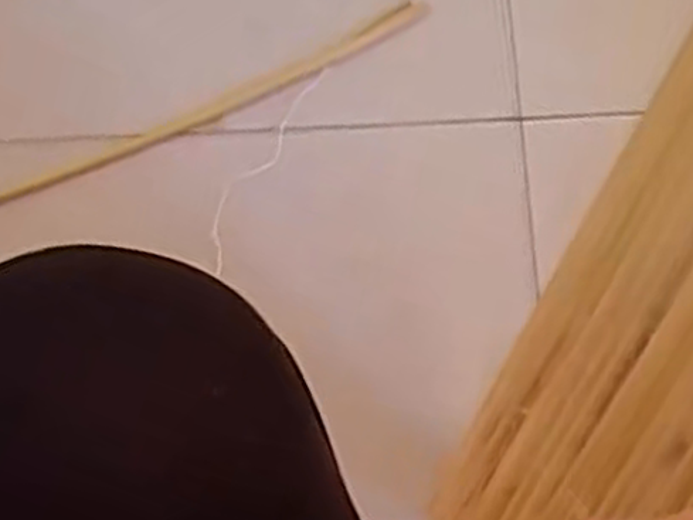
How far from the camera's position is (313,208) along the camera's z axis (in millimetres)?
724

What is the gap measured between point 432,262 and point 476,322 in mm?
52

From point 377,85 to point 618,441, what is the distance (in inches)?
15.40

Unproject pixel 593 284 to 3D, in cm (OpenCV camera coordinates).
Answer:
(12.4, 1.2, 52.1)

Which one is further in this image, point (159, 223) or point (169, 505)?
point (159, 223)

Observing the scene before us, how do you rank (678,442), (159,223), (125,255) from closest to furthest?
(125,255) → (678,442) → (159,223)

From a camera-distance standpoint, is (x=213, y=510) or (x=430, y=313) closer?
(x=213, y=510)

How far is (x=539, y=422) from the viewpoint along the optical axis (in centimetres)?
50.5

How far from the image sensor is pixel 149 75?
82.2 cm

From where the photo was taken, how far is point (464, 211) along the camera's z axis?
0.724m

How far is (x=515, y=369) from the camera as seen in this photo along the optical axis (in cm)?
57.2

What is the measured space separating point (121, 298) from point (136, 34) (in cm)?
60.3

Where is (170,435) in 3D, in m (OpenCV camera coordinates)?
(-0.044, 0.044, 0.250)

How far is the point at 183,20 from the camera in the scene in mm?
802

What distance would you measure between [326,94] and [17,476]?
52.8 centimetres

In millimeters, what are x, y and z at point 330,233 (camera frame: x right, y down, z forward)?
(-11, -19, 725)

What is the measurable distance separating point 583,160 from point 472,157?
0.075 metres

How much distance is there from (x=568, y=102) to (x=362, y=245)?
178 mm

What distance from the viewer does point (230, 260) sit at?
0.706 m

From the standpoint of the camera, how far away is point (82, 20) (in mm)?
794

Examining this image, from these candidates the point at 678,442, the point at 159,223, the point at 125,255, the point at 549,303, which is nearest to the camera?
the point at 125,255

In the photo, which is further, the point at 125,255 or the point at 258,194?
the point at 258,194

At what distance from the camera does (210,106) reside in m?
0.726
